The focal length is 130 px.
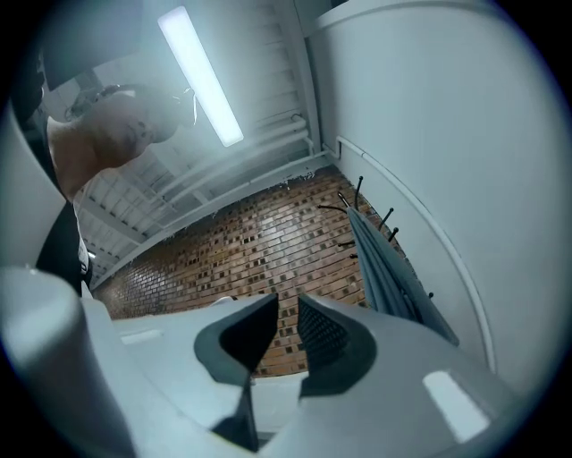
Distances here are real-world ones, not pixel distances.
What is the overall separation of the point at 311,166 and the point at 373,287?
149.3 cm

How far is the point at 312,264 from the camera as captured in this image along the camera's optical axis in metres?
0.96

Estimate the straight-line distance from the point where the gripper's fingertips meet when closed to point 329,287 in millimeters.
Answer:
865

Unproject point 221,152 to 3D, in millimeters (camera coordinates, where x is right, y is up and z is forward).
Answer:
(-683, 802, 1176)

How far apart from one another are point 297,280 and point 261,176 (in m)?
1.10

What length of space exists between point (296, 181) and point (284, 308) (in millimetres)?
1236

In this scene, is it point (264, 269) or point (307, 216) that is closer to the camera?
point (264, 269)

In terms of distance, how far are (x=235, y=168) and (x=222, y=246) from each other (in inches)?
41.75

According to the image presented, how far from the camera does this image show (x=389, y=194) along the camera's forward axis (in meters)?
0.80

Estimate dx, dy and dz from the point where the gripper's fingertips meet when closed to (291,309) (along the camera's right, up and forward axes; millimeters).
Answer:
(31, -477, 734)

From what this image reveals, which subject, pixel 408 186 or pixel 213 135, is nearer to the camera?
pixel 408 186

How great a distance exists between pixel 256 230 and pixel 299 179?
2.419ft

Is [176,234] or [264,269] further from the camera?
[176,234]

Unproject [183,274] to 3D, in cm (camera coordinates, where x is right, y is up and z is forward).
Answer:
(-111.9, -46.1, 119.4)

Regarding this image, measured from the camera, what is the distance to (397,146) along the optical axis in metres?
0.55

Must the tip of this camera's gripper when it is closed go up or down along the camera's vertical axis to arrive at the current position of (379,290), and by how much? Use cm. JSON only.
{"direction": "down", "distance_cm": 11.8}

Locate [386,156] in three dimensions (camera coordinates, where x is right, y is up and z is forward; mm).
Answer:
(614, 470, 667)

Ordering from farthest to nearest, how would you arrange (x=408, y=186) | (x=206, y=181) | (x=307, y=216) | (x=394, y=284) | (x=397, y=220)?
1. (x=206, y=181)
2. (x=307, y=216)
3. (x=397, y=220)
4. (x=408, y=186)
5. (x=394, y=284)

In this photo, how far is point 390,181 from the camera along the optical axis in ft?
2.35

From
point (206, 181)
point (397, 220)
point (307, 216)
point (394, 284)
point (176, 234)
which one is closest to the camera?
point (394, 284)

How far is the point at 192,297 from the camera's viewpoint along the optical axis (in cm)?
104.0

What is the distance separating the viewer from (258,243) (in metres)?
1.16

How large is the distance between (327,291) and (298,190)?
3.198 feet

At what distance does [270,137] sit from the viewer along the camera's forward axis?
118.2cm

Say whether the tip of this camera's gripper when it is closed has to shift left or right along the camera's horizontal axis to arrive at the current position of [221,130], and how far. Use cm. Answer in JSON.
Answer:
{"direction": "left", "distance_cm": 53.0}

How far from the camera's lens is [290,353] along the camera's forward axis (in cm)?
69.6

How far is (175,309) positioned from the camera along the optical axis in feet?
3.31
